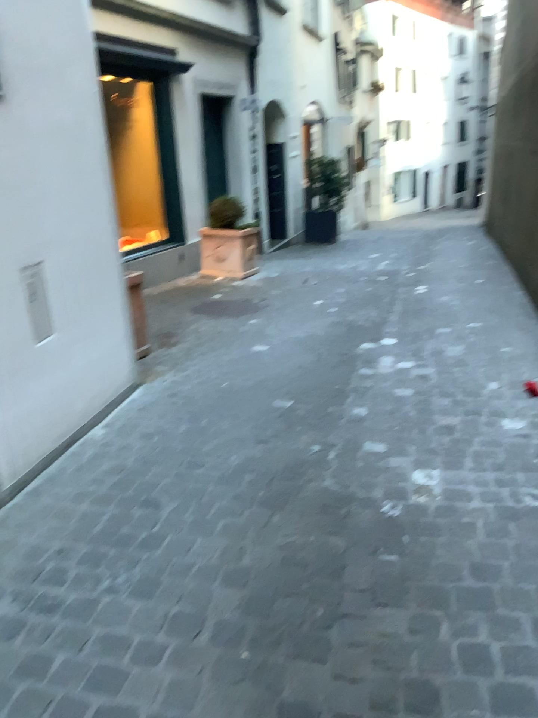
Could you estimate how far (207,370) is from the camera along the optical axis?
3.79 meters

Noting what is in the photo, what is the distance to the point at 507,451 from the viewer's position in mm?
2613

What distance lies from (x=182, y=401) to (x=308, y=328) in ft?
5.64

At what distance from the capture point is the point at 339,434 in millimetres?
2848

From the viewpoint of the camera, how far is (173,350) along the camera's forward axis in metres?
4.23

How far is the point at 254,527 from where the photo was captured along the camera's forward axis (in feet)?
6.92

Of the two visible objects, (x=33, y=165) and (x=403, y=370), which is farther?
(x=403, y=370)

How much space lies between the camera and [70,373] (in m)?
2.76

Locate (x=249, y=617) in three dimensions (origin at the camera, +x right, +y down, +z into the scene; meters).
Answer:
(-0.05, 0.75, 1.68)

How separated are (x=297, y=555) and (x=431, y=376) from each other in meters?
1.93

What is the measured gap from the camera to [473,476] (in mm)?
2414

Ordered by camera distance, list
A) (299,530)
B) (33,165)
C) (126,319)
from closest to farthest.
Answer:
(299,530)
(33,165)
(126,319)

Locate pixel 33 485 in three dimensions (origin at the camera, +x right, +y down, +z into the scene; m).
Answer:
(-0.94, 0.54, 2.39)

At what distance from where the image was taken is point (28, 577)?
6.07 feet

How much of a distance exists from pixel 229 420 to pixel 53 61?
1.82 meters

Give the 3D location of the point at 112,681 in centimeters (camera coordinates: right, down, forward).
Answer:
(-38, 81, 147)

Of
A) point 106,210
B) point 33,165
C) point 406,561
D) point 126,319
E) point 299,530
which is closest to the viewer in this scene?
point 406,561

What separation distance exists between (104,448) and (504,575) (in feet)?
5.66

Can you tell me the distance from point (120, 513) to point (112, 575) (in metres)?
0.35

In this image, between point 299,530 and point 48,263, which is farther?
point 48,263

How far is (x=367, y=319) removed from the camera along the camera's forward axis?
193 inches

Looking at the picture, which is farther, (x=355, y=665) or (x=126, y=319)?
(x=126, y=319)

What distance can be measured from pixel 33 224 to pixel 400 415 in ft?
6.37
